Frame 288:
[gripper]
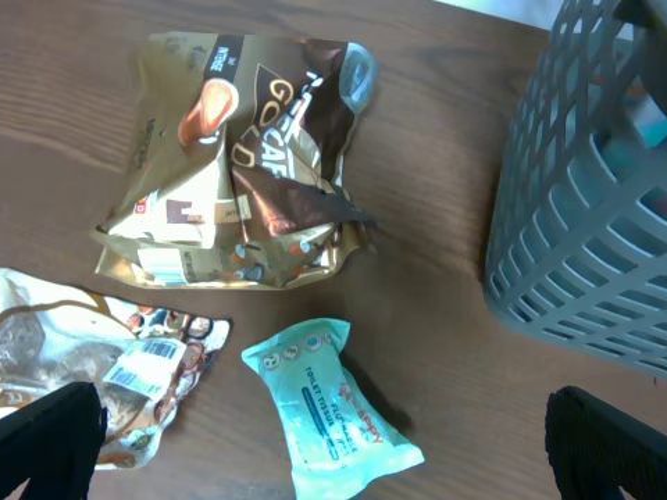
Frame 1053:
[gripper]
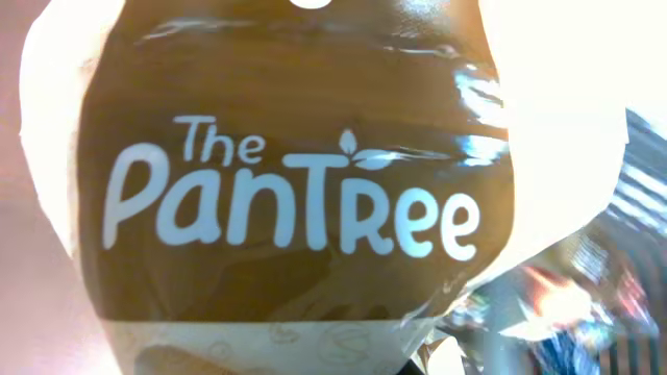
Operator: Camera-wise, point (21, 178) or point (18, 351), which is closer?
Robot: point (18, 351)
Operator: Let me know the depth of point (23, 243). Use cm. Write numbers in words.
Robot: thirty-six centimetres
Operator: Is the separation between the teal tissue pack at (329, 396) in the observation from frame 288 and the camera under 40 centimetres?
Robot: yep
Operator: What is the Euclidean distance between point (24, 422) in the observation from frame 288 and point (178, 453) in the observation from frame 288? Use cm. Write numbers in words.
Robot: twenty-seven centimetres
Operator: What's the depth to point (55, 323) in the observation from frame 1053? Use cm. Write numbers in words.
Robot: thirty-five centimetres
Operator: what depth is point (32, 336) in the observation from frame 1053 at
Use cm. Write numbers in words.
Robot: thirty-four centimetres
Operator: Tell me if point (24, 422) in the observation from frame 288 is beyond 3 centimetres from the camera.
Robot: yep
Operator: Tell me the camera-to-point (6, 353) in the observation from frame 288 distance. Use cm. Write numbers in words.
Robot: thirty centimetres
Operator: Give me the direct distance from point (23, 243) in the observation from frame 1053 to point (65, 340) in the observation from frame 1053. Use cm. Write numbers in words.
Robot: eleven centimetres
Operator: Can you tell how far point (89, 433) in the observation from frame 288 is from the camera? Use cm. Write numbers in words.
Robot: nine centimetres
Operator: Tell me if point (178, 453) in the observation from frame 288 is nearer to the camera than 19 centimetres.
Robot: nope
